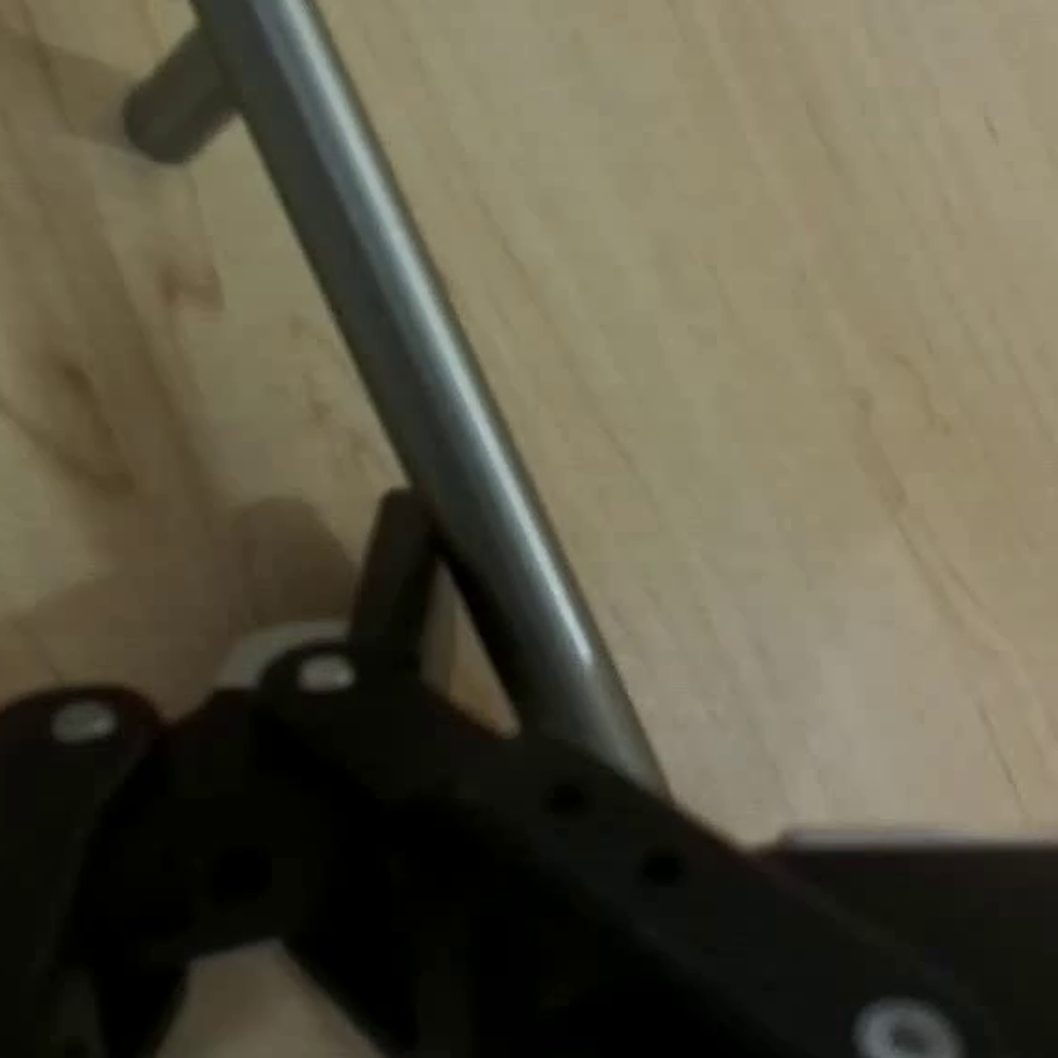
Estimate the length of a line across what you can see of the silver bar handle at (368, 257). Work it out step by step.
Real size ≈ 1.0 cm
Edges: (318, 280), (416, 235)
Size in pixels = sqrt((416 - 318)^2 + (280 - 235)^2) = 108 px
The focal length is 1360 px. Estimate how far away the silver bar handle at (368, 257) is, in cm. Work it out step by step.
Depth = focal length * real size / size in pixels = 1360 * 1.0 / 108 = 12.6 cm
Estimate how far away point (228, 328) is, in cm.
14.5
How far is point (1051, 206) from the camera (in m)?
0.265
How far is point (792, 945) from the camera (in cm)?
7.6
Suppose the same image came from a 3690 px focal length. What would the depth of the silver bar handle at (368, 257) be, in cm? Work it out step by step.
Depth = focal length * real size / size in pixels = 3690 * 1.0 / 108 = 34.2 cm
